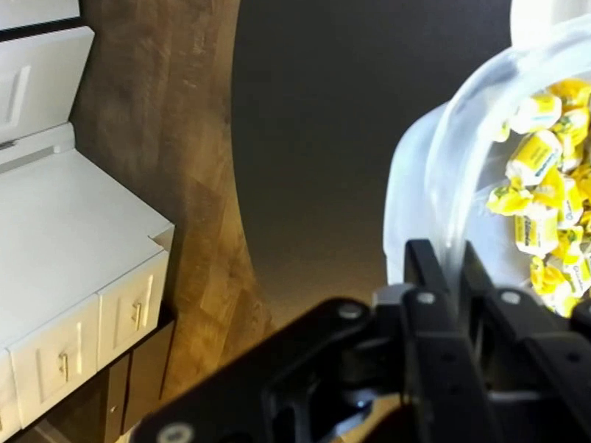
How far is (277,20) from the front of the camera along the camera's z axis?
49.9 centimetres

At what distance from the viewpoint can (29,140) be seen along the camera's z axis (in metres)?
1.957

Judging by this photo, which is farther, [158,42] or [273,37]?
[158,42]

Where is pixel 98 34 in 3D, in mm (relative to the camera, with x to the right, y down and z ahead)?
(-606, -581, 1751)

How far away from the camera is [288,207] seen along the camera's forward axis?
1.951 feet

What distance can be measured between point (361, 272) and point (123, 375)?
1931mm

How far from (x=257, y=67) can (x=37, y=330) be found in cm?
135.0

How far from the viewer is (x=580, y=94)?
0.576ft

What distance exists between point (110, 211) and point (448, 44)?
1.718 m

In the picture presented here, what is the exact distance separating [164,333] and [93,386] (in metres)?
0.336

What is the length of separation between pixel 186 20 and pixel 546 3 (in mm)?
1341

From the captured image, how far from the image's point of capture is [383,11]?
1.424 feet

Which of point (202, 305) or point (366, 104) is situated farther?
point (202, 305)

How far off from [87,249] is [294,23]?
4.985 feet

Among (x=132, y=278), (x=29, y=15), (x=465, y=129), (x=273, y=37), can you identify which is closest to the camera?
(x=465, y=129)

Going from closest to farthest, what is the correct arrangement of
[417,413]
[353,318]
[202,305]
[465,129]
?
[417,413]
[353,318]
[465,129]
[202,305]

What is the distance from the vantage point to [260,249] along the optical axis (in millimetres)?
654

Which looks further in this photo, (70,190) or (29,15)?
(70,190)

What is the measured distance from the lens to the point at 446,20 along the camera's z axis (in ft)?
1.335

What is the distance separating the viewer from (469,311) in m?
0.139

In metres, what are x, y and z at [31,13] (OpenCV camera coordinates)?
(-0.737, -0.585, 1.607)

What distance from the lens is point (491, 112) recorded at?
15.3cm

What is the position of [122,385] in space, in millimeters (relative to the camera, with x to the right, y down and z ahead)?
(-708, 677, 2292)
